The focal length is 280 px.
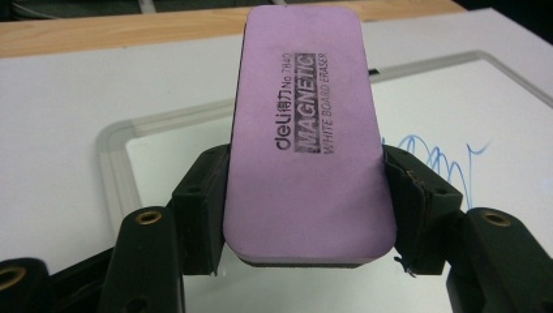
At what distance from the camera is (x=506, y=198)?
222 millimetres

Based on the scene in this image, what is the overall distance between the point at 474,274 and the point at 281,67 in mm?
82

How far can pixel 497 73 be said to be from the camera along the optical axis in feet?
1.12

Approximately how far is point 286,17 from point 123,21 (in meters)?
0.30

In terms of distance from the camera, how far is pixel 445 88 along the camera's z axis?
301 millimetres

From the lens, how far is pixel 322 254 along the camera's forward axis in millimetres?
75

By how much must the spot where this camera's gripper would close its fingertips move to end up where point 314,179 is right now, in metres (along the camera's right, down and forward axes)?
(0.002, -0.001, -0.029)

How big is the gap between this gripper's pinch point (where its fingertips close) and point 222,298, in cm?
8.3

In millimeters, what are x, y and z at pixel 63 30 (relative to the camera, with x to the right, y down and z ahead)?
(-227, -134, 299)

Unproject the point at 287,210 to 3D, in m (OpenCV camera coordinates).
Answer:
(0.003, 0.015, 0.080)

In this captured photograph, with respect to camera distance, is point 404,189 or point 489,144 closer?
point 404,189

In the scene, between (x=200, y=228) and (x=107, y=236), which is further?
(x=107, y=236)

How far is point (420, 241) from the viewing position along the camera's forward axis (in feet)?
0.23

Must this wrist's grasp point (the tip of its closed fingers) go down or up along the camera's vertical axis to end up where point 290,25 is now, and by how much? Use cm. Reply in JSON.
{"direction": "up", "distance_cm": 6.0}

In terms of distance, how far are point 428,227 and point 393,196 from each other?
0.052 ft

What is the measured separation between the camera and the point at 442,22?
1.405 ft

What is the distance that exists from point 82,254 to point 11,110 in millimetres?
134

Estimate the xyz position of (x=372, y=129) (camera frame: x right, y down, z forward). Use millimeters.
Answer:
(31, -9, 93)

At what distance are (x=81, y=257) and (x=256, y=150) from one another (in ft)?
0.44

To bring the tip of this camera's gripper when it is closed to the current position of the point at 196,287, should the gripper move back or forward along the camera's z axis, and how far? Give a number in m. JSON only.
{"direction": "forward", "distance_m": 0.034}

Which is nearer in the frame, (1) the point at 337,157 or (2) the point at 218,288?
(1) the point at 337,157

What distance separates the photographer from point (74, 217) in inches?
6.58

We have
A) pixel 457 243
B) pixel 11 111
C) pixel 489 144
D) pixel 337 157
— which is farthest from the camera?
pixel 489 144

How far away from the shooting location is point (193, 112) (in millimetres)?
219

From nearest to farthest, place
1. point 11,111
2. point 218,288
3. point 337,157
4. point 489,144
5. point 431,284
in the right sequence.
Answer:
point 337,157 → point 218,288 → point 431,284 → point 11,111 → point 489,144

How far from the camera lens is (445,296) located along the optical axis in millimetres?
167

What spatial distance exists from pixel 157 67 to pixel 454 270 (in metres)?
0.27
